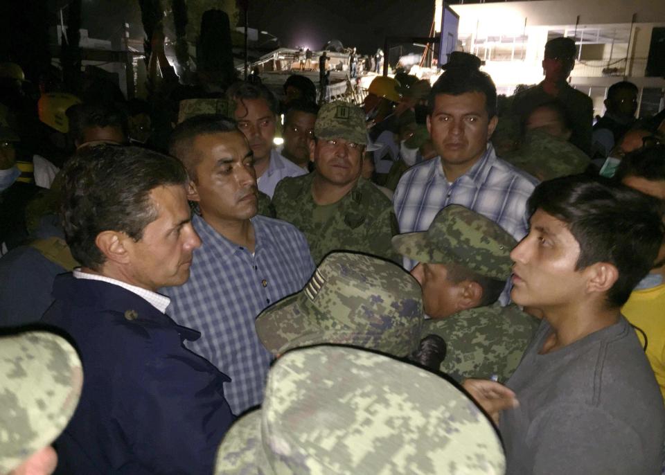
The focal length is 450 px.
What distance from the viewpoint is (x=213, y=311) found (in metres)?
2.09

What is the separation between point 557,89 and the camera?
15.9 ft

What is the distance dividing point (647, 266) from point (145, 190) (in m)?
1.74

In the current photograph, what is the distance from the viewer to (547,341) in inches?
65.7

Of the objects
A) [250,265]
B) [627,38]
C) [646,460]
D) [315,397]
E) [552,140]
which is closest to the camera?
[315,397]

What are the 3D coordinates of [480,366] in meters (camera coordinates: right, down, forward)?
(0.58, 0.51, 1.76)

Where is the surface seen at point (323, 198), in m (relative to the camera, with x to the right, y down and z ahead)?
(-0.07, -0.28, 3.23)

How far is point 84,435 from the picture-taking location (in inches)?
54.1

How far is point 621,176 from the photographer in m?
2.50

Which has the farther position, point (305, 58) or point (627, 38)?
point (305, 58)

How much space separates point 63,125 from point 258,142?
9.88 ft

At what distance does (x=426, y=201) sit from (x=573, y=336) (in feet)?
5.39

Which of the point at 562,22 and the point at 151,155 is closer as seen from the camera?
the point at 151,155

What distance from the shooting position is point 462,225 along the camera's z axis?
1.86 meters

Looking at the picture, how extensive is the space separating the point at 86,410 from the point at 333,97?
2110cm

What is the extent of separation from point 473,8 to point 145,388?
23.2m

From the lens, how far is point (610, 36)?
1888 cm

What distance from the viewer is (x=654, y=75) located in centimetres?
1777

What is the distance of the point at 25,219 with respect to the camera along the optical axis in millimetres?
2666

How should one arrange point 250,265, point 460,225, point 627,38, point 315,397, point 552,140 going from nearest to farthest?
point 315,397 → point 460,225 → point 250,265 → point 552,140 → point 627,38

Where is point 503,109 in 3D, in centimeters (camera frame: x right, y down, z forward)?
(221, -166, 581)

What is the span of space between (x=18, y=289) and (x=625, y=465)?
241 cm
